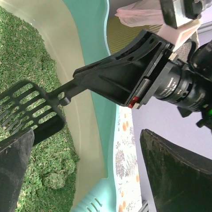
Query: Please estimate how far the scoop located at (23, 110) lies ahead of the gripper tips along its pointing axis.
Result: approximately 10.3 centimeters
Query: Which way to the scoop located at (23, 110) from the tool tip, left or right?
Result: left
